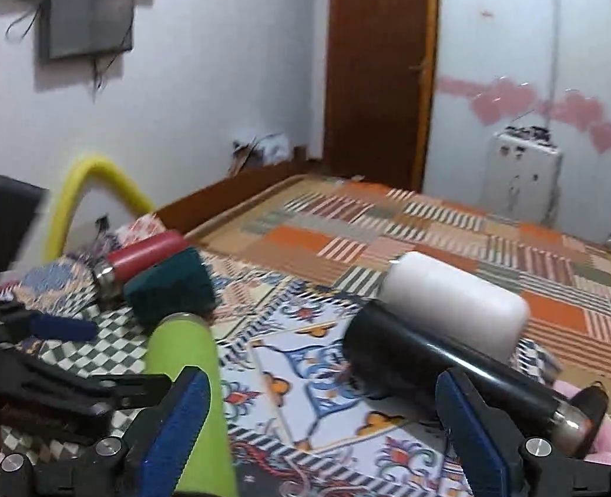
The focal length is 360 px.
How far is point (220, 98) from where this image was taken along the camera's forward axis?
185.9 centimetres

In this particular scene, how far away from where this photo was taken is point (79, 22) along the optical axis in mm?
910

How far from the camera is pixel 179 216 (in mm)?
961

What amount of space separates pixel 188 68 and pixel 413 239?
1363 millimetres

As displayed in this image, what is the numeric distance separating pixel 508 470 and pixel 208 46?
2.015 meters

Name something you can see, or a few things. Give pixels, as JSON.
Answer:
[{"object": "green cup", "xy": [212, 442]}]

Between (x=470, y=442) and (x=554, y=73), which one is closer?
(x=470, y=442)

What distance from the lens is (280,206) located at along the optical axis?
1216 millimetres

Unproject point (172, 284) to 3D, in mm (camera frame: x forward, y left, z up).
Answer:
(341, 131, -34)

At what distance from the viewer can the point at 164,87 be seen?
1483 mm

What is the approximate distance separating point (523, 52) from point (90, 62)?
209.8cm

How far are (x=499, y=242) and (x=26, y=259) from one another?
63.98 inches

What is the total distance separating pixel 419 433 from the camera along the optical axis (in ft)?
0.806

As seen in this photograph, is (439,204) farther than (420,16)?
No

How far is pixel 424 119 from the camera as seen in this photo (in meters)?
1.958

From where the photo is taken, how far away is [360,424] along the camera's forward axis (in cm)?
25.6

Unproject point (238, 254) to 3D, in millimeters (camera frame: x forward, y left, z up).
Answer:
(907, 169, -15)

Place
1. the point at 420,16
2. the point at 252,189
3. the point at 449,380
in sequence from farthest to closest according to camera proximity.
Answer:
the point at 420,16 > the point at 252,189 > the point at 449,380
